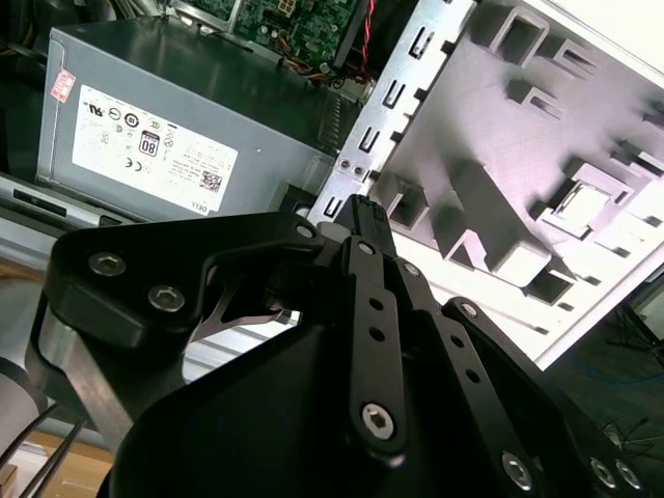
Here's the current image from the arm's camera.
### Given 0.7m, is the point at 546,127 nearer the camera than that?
yes

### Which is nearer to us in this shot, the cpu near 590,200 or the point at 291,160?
the point at 291,160

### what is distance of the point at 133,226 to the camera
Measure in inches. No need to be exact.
about 3in

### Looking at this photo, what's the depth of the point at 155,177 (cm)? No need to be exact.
about 21cm

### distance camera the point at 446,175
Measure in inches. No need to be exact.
about 14in

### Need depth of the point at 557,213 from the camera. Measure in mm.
about 371mm

